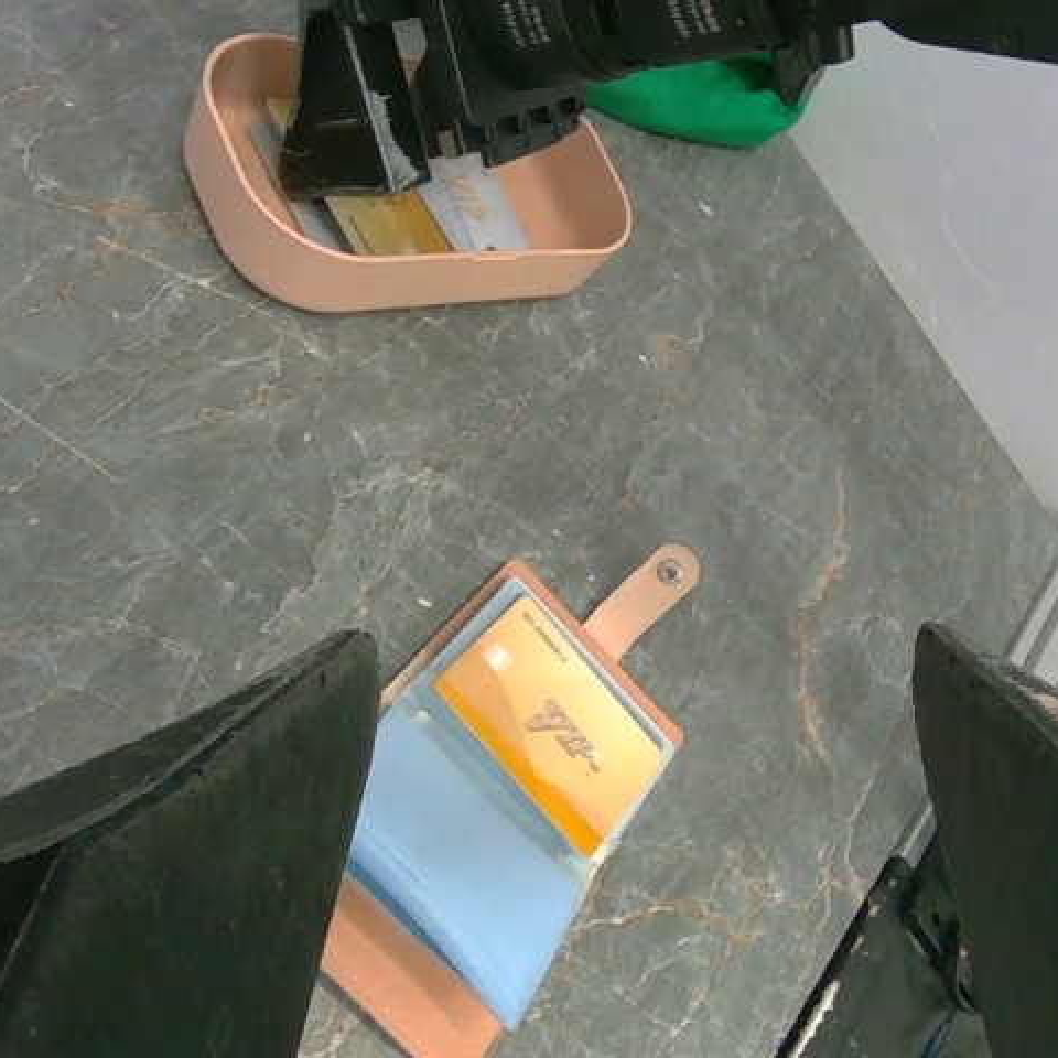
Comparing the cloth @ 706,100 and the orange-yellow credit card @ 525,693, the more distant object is the cloth.
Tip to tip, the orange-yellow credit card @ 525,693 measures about 9 centimetres.
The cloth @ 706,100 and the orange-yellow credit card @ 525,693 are 40 centimetres apart.
